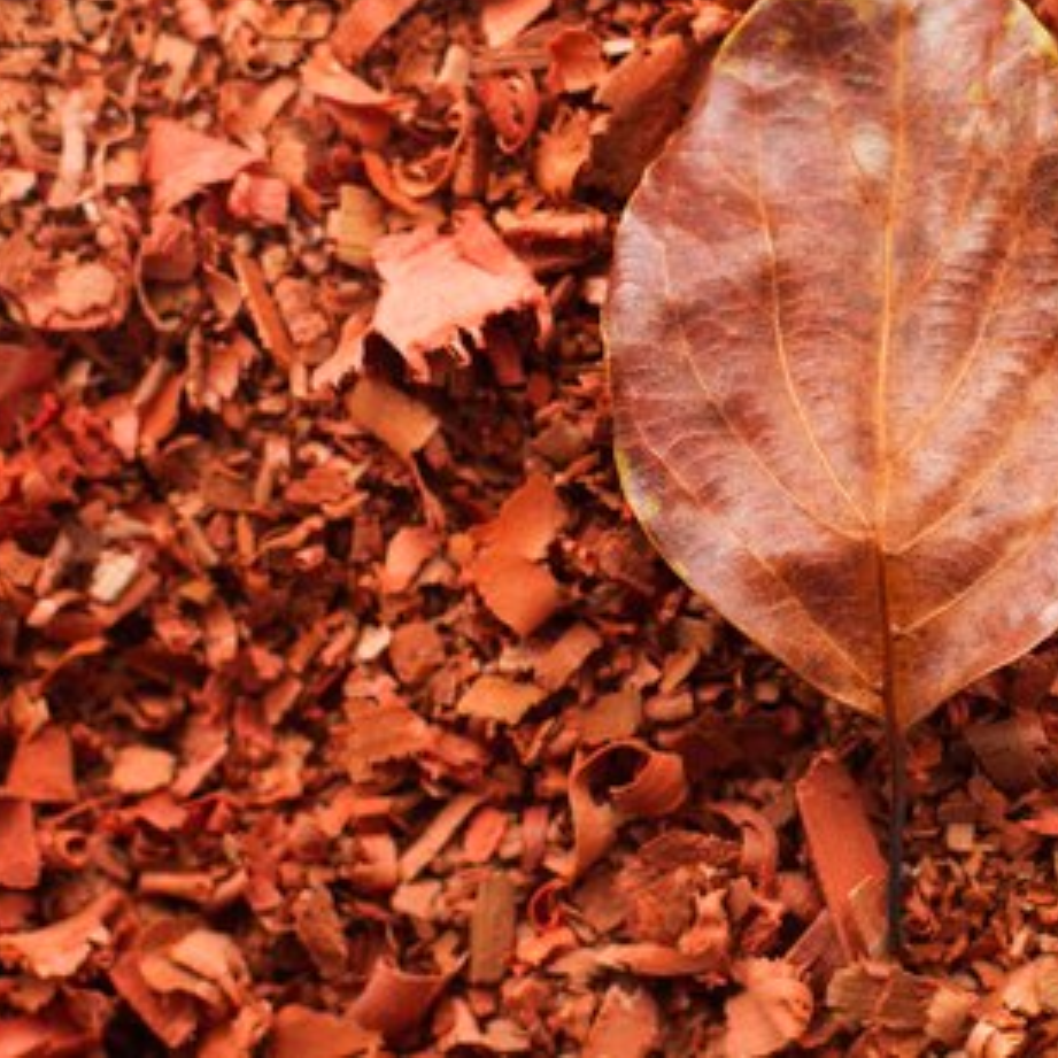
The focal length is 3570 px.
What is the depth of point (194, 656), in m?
0.333
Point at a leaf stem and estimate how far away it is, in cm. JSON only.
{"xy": [894, 815], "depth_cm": 31.8}
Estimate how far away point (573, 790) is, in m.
0.323
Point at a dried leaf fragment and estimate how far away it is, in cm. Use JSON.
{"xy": [890, 325], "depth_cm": 31.5}
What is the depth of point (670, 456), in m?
0.315
